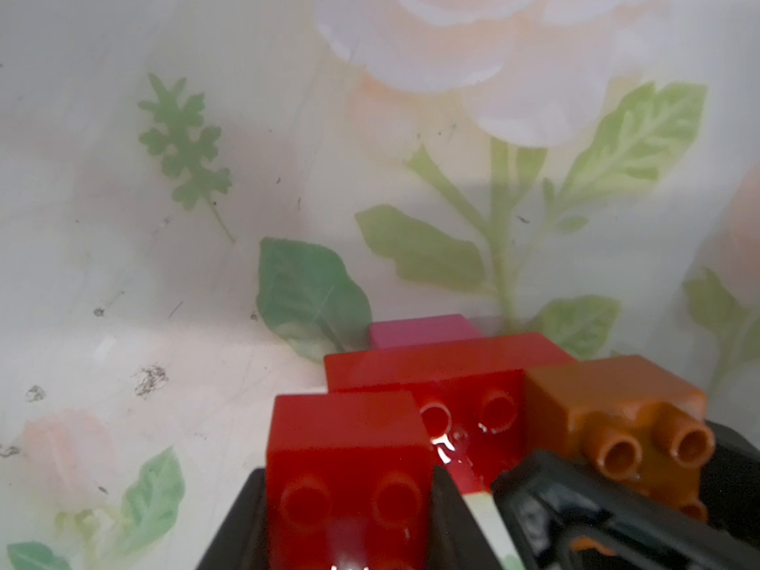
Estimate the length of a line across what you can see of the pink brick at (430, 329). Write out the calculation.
Real size ≈ 3.4 cm
Endpoints: (369, 336), (474, 325)
Apparent size = sqrt((474 - 369)^2 + (336 - 325)^2) = 106 px
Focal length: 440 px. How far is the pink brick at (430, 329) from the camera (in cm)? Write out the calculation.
Depth = focal length * real size / apparent size = 440 * 3.4 / 106 = 14.1 cm
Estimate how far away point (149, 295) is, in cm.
13.4
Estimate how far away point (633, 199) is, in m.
0.148
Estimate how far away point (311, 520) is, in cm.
7.7
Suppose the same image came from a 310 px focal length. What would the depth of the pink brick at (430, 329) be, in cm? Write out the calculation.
Depth = focal length * real size / apparent size = 310 * 3.4 / 106 = 9.9 cm
